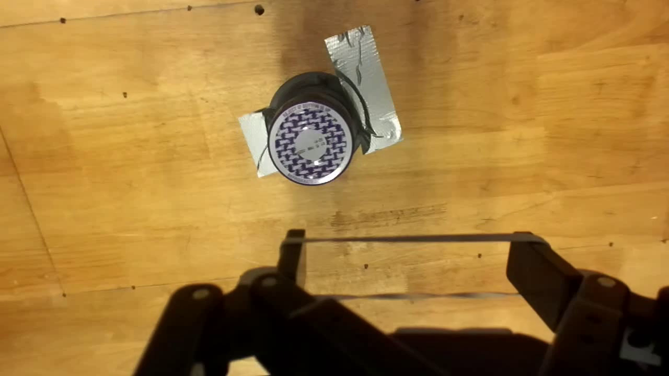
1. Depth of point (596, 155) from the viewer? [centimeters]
~43.0 cm
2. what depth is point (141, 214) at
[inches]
~17.6 in
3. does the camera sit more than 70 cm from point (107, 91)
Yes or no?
no
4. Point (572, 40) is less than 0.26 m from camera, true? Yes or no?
no
